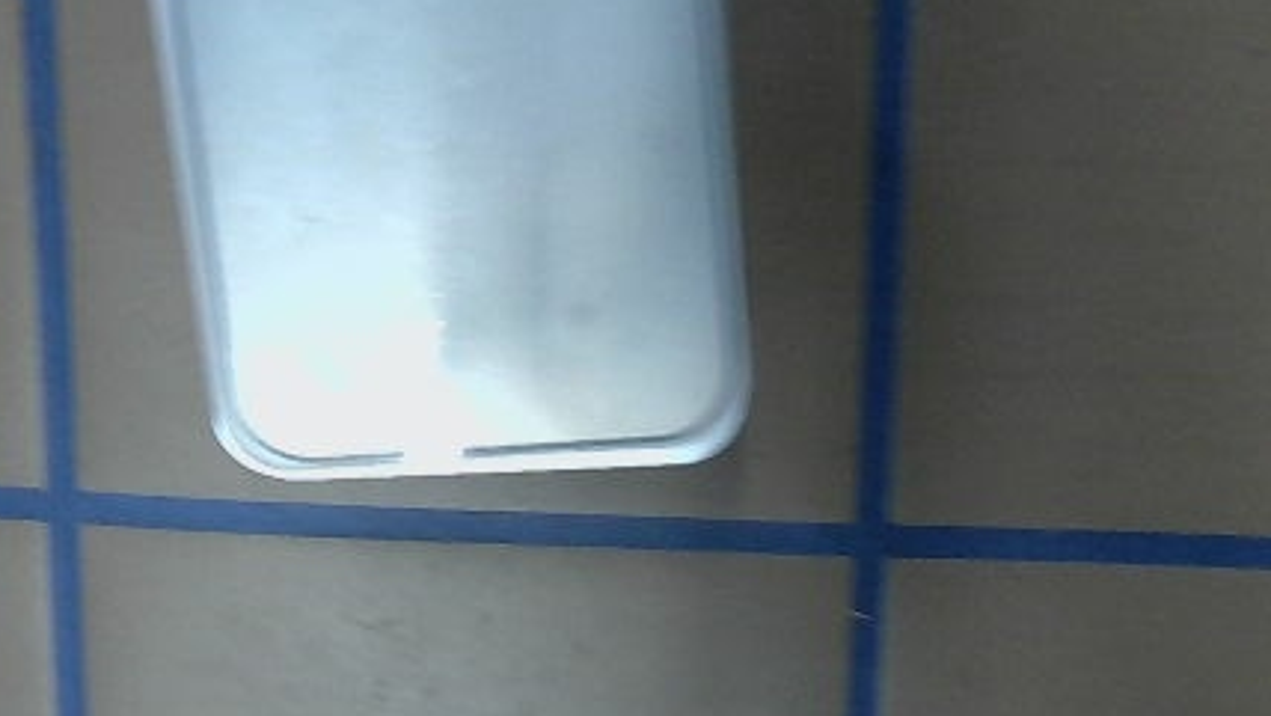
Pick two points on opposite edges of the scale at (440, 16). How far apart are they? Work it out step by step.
Physical size: about 14.4 cm
Edges: (168, 110), (725, 77)
Apparent size = sqrt((725 - 168)^2 + (110 - 77)^2) = 558 px
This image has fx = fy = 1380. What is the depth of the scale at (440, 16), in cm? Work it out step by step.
Distance from the camera = focal length * physical size / apparent size = 1380 * 14.4 / 558 = 35.6 cm
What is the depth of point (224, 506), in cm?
40.6
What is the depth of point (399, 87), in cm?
35.3
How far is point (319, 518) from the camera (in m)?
0.407
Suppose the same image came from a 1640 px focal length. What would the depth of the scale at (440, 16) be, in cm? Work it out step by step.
Distance from the camera = focal length * physical size / apparent size = 1640 * 14.4 / 558 = 42.3 cm
